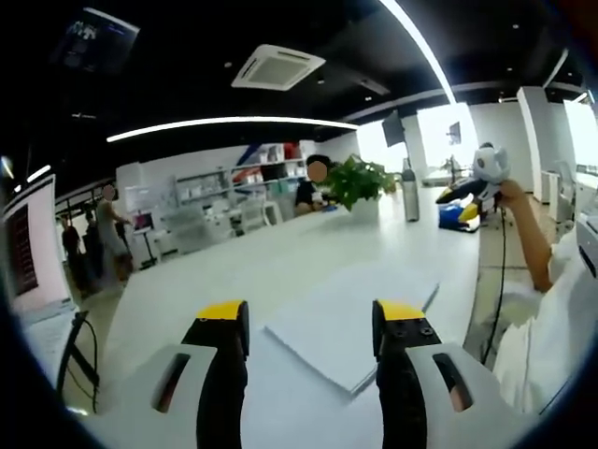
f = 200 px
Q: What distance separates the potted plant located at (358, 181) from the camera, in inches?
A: ~34.5 inches
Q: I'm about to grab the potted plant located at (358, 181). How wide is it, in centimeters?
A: ~26.3 centimeters
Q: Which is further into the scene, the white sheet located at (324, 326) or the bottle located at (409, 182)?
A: the bottle
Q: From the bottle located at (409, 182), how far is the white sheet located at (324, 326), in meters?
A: ~0.726 meters
